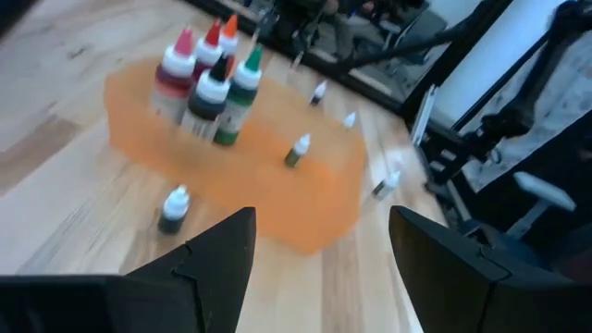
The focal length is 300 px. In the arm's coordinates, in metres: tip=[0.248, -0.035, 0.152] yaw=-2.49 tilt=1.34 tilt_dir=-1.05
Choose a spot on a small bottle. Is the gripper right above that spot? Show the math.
Small bottle: at (299, 149)
Spot straight below the gripper: below the image
Error right in the image ≈ 0.054 m
Error up in the image ≈ 0.263 m
Image right, in the arm's axes = (cos(yaw), sin(yaw)) = (cos(-2.49), sin(-2.49)) = (-0.795, -0.606)
Image up, in the arm's axes = (-sin(yaw), cos(yaw)) = (0.606, -0.795)
Move = error right · image right + error up · image up = 0.054 · (-0.795, -0.606) + 0.263 · (0.606, -0.795) = (0.116, -0.242) m
Target = tip + move = (0.248, -0.035) + (0.116, -0.242) = (0.364, -0.277) m
Distance to move = √(0.116² + (-0.242)²) = 0.268 m
Lined up (within 0.02 m)? 0.268 ≥ 0.02, so no
